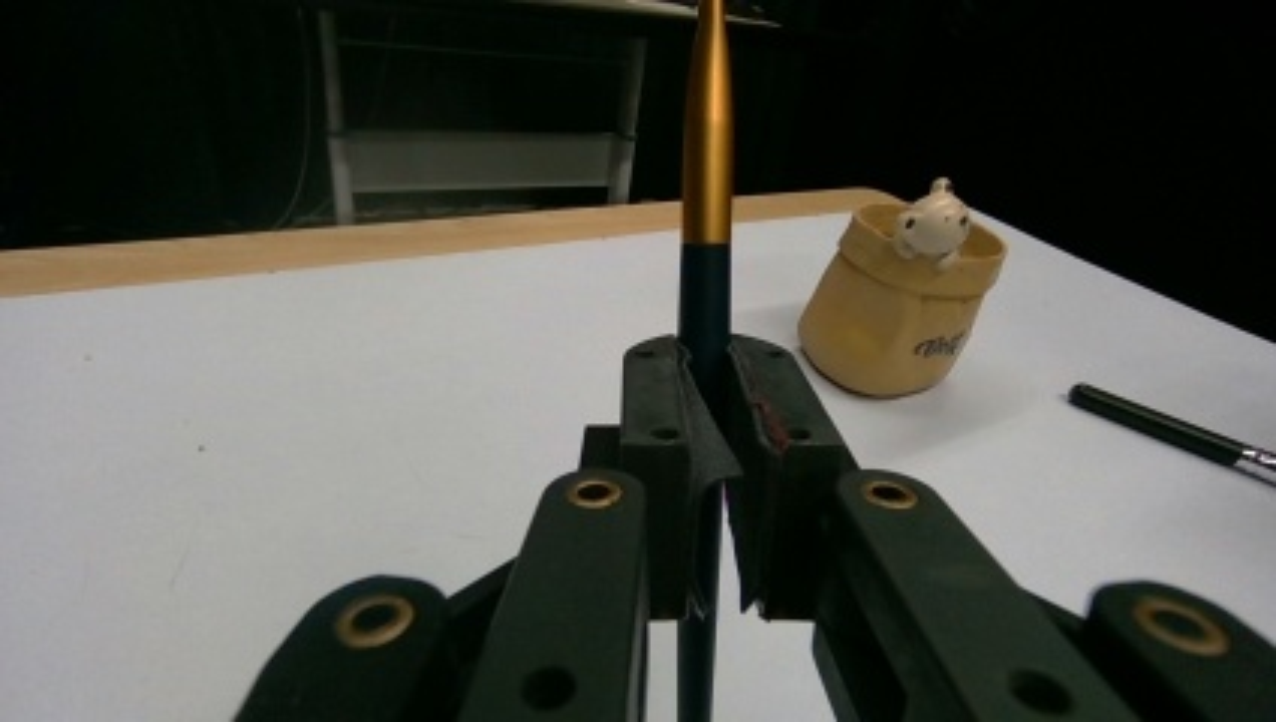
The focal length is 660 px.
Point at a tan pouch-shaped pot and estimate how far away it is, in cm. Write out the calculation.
Pixel: (901, 308)
Edge pixels: (852, 389), (953, 194)
Size in pixels = sqrt((953 - 852)**2 + (389 - 194)**2) = 220 px
True size ~ 10.0 cm
Depth = focal length * true size / size in pixels = 660 * 10.0 / 220 = 30.0 cm
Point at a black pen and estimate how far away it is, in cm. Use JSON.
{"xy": [1169, 425], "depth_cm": 32.5}
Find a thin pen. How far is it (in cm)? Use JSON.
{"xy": [708, 121], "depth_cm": 8.2}
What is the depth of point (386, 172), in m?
1.61
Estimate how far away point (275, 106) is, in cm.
143.1
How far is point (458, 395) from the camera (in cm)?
28.2
